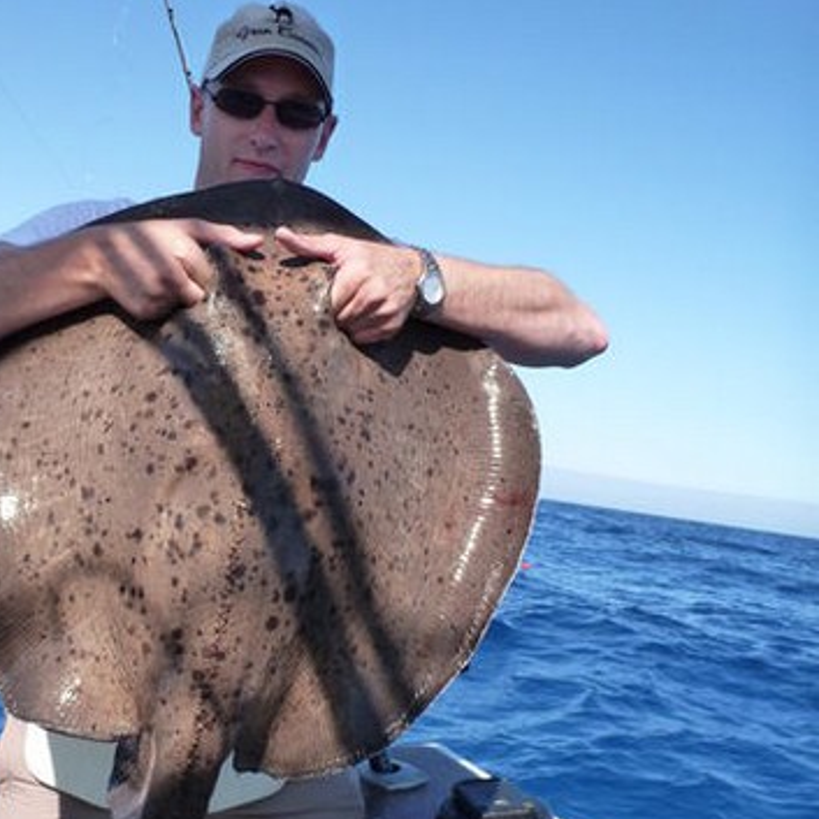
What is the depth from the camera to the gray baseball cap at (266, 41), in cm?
157.0
